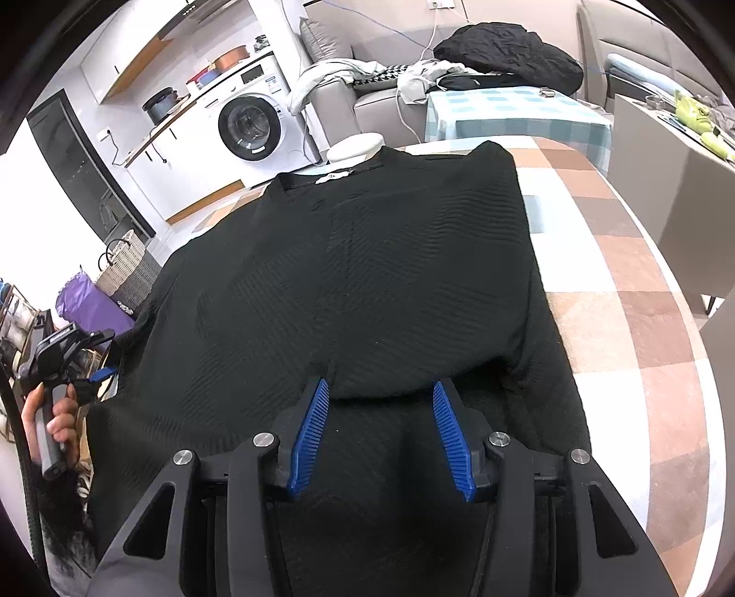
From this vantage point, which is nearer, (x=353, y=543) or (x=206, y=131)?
(x=353, y=543)

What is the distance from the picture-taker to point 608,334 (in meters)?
0.15

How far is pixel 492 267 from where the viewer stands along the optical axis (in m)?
0.19

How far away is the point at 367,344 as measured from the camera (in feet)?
0.62

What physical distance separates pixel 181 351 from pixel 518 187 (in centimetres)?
37.4

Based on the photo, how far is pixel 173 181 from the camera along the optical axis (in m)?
1.87

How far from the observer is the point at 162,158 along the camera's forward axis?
1642mm

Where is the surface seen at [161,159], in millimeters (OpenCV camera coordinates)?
(-1933, -1408, 1647)

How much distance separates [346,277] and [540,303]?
152mm

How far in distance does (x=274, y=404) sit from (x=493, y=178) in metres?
0.27

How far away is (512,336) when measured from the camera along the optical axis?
0.14 meters

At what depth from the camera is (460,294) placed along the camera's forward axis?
188mm

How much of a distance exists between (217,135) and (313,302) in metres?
2.21

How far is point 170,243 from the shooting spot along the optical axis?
198.3 cm

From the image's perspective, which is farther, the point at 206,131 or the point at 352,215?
the point at 206,131

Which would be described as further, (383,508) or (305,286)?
(305,286)

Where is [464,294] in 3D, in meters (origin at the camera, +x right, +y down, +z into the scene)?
(0.058, -0.016, 0.186)
